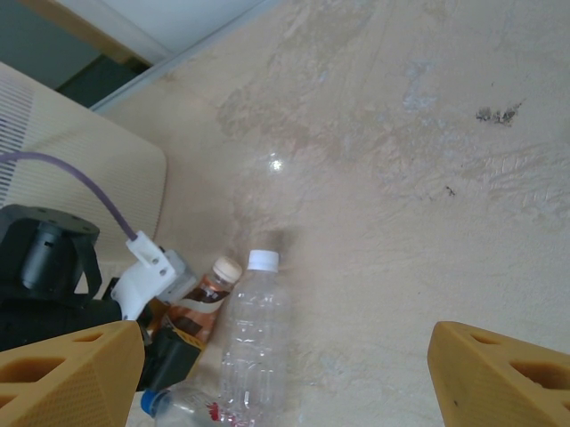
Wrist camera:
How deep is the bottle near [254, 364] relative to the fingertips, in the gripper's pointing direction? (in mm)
Approximately 166 millimeters.
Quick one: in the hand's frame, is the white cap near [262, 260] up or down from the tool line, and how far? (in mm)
Down 128 millimeters.
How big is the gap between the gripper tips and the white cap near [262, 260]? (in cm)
Approximately 25.6 centimeters.
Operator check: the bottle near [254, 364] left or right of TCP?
Left.
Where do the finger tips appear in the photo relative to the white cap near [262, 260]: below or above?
Below.
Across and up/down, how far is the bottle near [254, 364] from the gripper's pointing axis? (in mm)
Left 30 millimeters; down 211 millimeters.
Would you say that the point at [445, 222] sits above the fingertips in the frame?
Yes.
